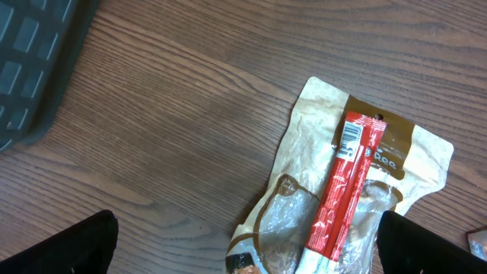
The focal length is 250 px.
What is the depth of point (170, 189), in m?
0.262
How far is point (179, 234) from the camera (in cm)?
26.1
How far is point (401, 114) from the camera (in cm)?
24.7
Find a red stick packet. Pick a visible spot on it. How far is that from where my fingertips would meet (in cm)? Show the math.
Where the fingertips would meet: at (242, 225), depth ≈ 9.5 cm
Red stick packet: at (364, 129), depth ≈ 21.4 cm
Forward = object depth - fingertip depth = 21.4 - 9.5 = 11.9 cm
Right of the fingertips ≈ 10.5 cm
Down from the fingertips ≈ -4.1 cm
Total distance = √(forward² + right² + down²) = √(11.9² + 10.5² + (-4.1)²) = 16.4 cm
